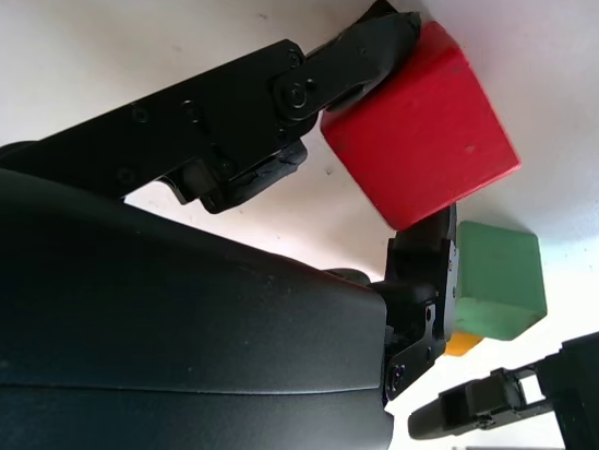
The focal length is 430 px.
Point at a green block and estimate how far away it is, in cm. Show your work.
Position in the image: (500, 296)
Edge pixels: (500, 339), (503, 229)
Apparent size = sqrt((503 - 500)^2 + (339 - 229)^2) = 110 px
True size: about 6.1 cm
Distance from the camera = focal length * true size / apparent size = 430 * 6.1 / 110 = 23.8 cm
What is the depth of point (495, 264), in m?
0.229
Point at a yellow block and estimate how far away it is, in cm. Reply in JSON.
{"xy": [462, 343], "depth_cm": 26.2}
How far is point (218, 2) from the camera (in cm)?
16.1
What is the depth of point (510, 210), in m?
0.232
